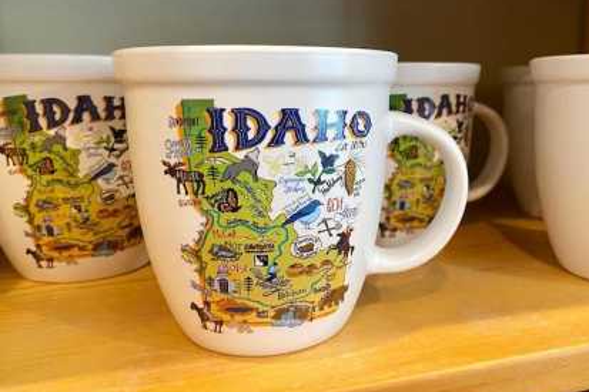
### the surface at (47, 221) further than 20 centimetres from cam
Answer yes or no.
yes

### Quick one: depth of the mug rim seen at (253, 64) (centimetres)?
30.8

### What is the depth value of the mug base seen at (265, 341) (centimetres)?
33.8

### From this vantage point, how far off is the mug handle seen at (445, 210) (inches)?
14.9

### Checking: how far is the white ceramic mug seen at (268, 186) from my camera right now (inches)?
12.6

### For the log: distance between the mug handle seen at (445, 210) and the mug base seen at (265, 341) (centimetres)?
9.1

